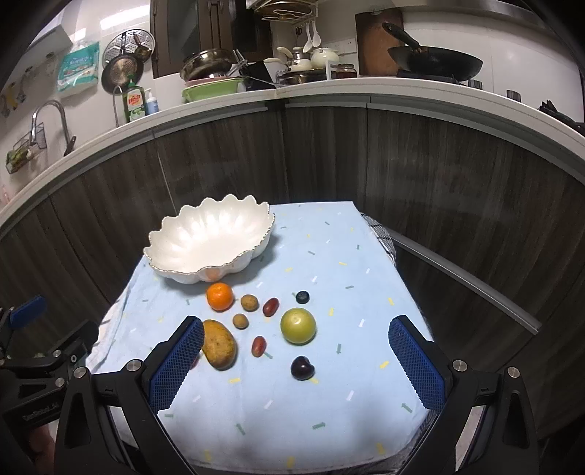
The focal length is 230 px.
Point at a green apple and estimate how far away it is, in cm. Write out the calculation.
Location: (297, 322)
Edge pixels: (280, 326), (316, 326)
Apparent span = 316 - 280 = 36 px
Actual span ~ 4.6 cm
Depth = focal length * actual span / apparent span = 230 * 4.6 / 36 = 29.4 cm
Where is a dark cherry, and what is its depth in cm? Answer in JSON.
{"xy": [301, 368], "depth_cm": 24.1}
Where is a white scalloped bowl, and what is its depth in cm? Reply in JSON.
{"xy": [214, 239], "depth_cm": 50.4}
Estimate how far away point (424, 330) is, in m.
0.27
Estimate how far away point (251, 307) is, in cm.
33.6
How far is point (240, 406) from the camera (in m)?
0.22
